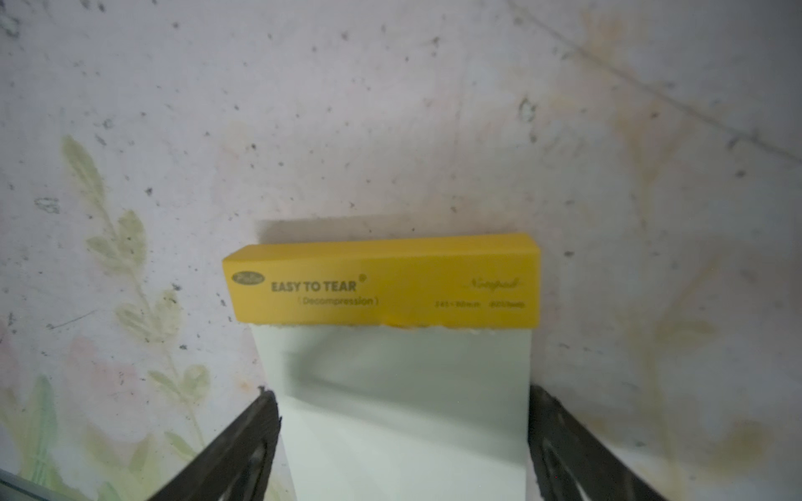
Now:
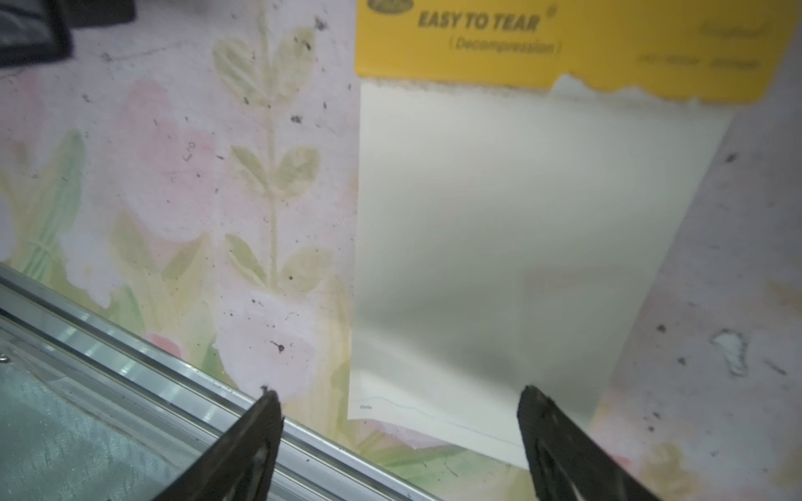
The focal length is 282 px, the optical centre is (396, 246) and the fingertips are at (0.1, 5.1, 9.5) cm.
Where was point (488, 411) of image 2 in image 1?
out of view
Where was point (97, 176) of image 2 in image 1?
[65, 404]
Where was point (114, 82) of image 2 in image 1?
[59, 340]
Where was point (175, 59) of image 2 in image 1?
[93, 321]
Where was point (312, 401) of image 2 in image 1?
out of view
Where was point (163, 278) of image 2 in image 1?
[130, 471]
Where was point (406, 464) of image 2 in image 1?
out of view
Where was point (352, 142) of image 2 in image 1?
[226, 357]
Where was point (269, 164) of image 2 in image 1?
[176, 379]
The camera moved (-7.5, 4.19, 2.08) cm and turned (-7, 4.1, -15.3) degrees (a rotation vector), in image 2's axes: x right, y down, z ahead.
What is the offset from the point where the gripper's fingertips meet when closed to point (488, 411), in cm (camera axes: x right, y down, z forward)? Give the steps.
Match in image 1: out of view, so can't triangulate
Depth ≈ 11.9 cm
Right of the camera ≈ 3.9 cm
Down from the camera ≈ 6.5 cm
Offset = (right, down, depth) - fingertips = (3.9, 6.5, 11.9) - (0.1, 5.1, 9.5) = (3.8, 1.4, 2.4) cm
Between the fingers? no
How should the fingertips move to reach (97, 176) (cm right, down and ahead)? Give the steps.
Match in image 1: (65, 404)
Lens distortion: small, but non-square pixels can throw off triangulation
Depth ≈ 13.4 cm
Right of the camera ≈ -14.3 cm
Down from the camera ≈ -3.1 cm
Offset = (right, down, depth) - fingertips = (-14.3, -3.1, 13.4) - (0.1, 5.1, 9.5) = (-14.4, -8.2, 3.9) cm
Between the fingers? no
